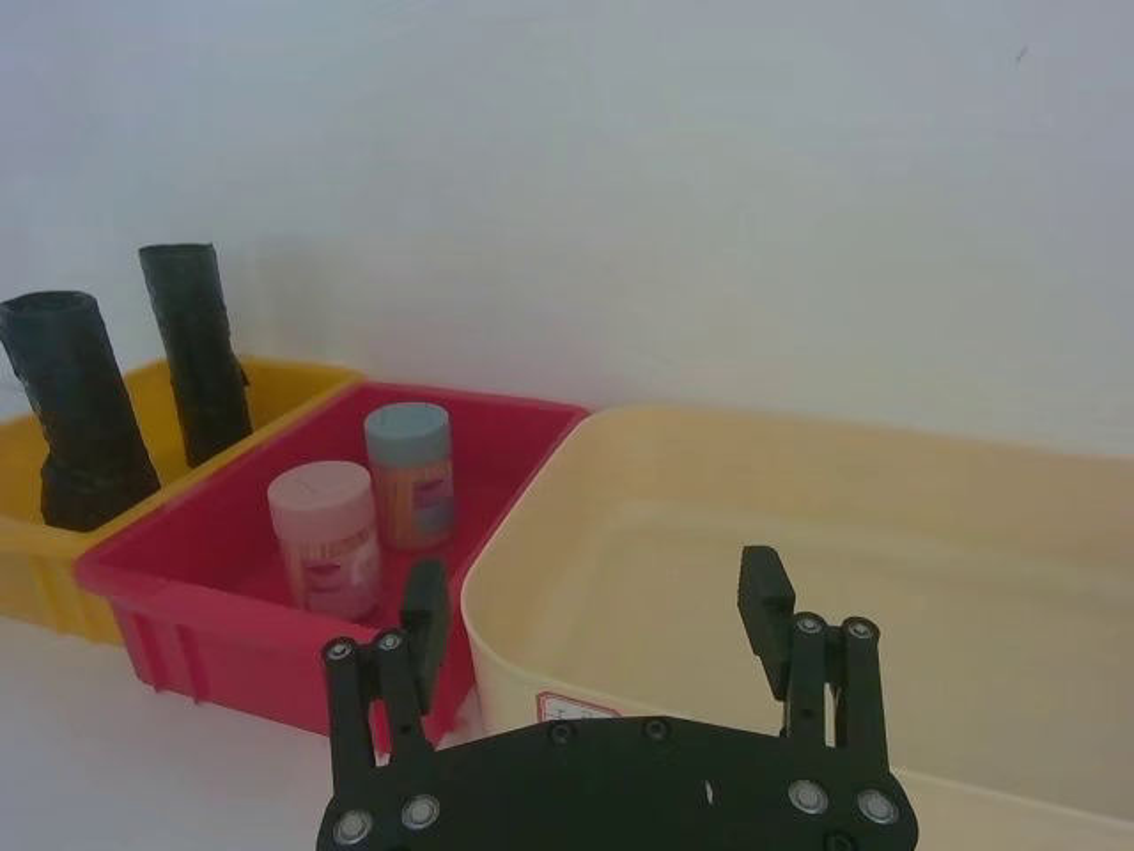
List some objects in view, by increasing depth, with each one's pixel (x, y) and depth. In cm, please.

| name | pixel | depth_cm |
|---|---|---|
| red plastic bin | [195, 593] | 28.7 |
| pink jar | [323, 520] | 32.5 |
| yellow plastic bin | [38, 585] | 34.3 |
| black cylinder | [98, 465] | 38.7 |
| jar with blue lid | [408, 445] | 39.2 |
| beige plastic bin | [998, 580] | 39.4 |
| black cylinder | [183, 286] | 43.7 |

